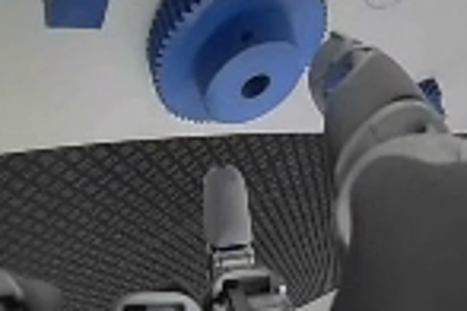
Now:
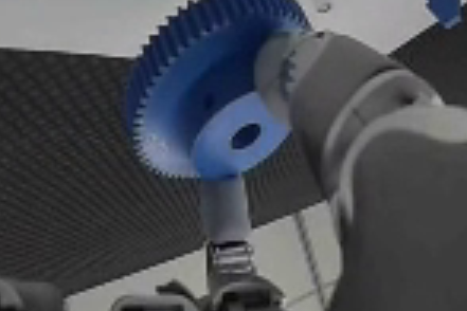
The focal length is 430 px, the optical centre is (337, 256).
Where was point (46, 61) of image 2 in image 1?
[282, 140]
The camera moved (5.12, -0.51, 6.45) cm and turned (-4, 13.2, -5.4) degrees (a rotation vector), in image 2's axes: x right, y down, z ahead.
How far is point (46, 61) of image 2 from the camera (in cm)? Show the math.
Same point in image 1: (282, 140)
Lens distortion: too large to triangulate
Depth by eye ≈ 15.9 cm
